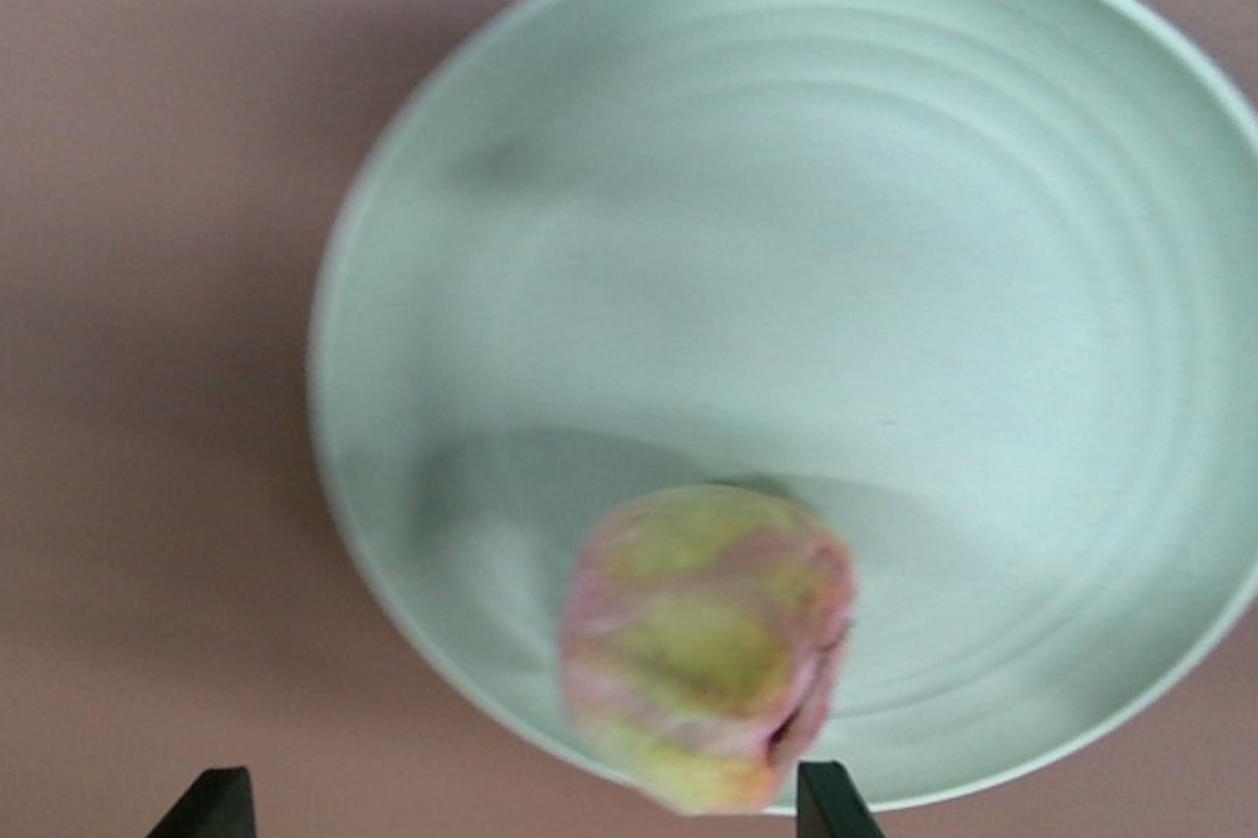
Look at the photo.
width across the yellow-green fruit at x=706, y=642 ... 6.2 centimetres
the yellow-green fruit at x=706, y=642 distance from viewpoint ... 18.9 centimetres
